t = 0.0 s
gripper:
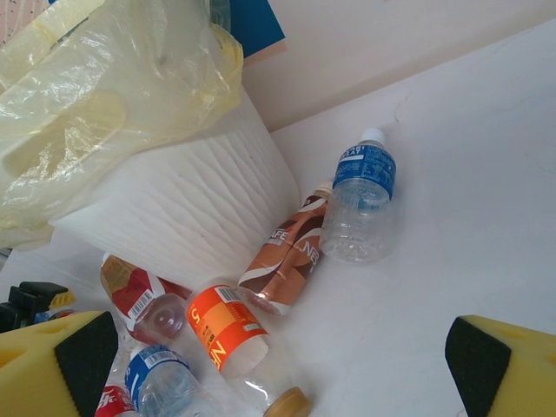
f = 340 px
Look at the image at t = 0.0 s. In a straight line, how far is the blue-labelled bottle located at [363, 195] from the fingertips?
Approx. 0.271m
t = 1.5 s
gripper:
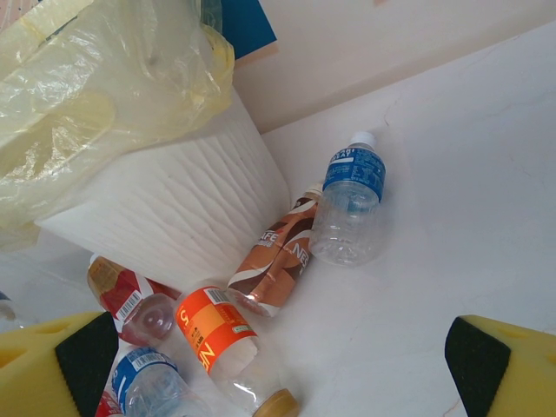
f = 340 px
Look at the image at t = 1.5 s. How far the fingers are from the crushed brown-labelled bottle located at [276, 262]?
Approx. 0.249m
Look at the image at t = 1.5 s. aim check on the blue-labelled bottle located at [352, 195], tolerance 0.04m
No
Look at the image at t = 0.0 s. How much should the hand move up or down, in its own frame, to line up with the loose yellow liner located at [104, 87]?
Up by 0.045m
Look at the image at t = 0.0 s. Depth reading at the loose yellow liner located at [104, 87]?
Approx. 0.206m
